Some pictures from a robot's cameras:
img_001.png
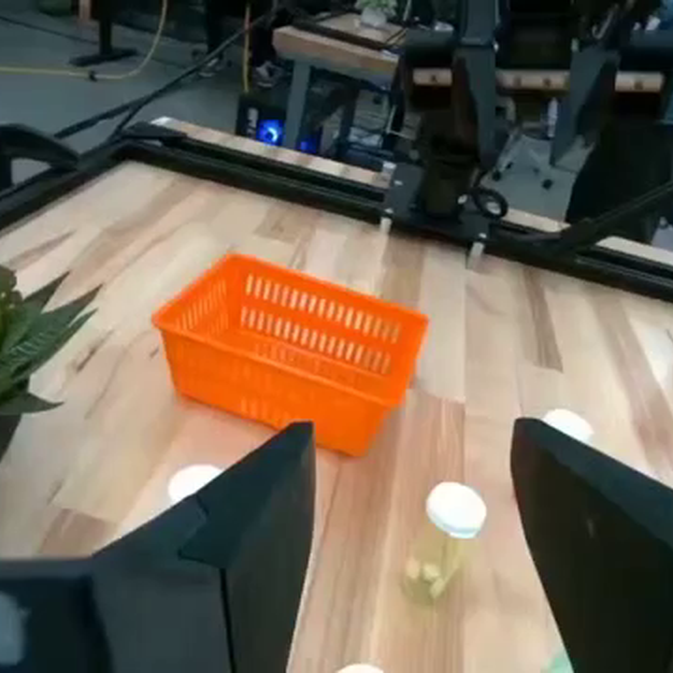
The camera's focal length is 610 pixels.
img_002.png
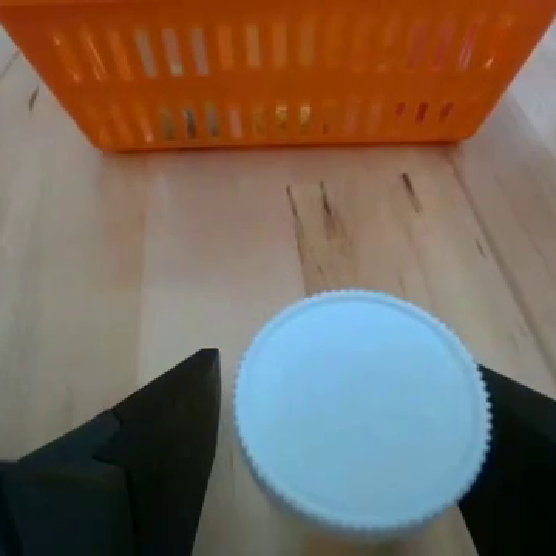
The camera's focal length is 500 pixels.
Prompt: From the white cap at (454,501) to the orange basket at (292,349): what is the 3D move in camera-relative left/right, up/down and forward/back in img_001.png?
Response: 9.4 cm left, 6.8 cm up, 17.1 cm forward

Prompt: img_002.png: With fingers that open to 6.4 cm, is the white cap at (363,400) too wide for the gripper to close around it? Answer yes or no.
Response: No

